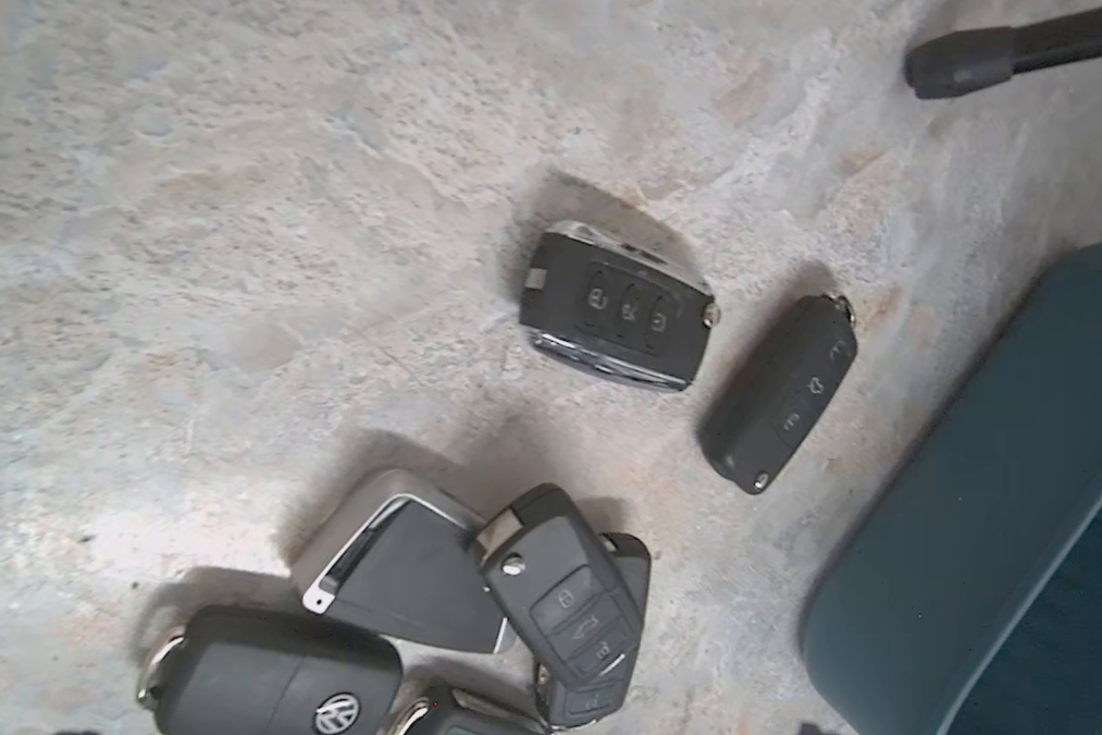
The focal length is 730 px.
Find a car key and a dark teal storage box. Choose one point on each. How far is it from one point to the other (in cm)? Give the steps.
Car key: pixel (256, 683), depth ≈ 18.1 cm
Dark teal storage box: pixel (1011, 592), depth ≈ 25.1 cm
Offset across the image ≈ 24.2 cm
Depth offset = 25.1 − 18.1 = 7.0 cm
Distance = √(offset across the image² + depth offset²) = √(24.2² + 7.0²) = 25.2 cm
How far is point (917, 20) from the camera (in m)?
0.232
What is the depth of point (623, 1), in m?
0.185
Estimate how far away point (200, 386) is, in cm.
16.8
